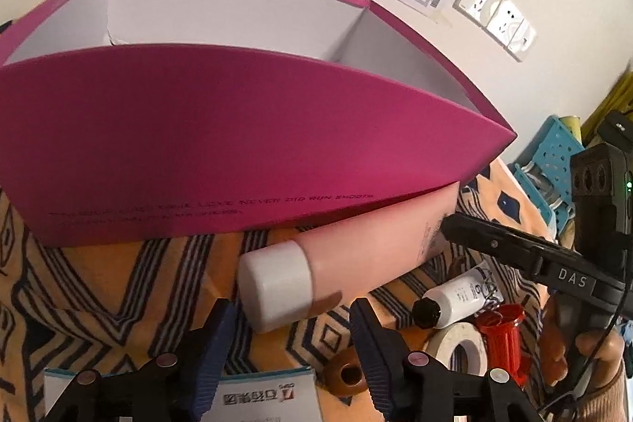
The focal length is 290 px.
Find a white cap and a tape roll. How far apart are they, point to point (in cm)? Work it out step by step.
White cap: pixel (275, 281), depth ~ 11.0 cm
Tape roll: pixel (460, 333), depth ~ 14.4 cm
Gap across the image ~ 11.6 cm
Depth gap = 14.4 - 11.0 = 3.4 cm
Distance = sqrt(gap across the image**2 + depth gap**2) = sqrt(11.6**2 + 3.4**2) = 12.1 cm
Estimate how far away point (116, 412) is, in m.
0.055
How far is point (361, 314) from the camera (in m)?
0.102
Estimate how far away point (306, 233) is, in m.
0.130
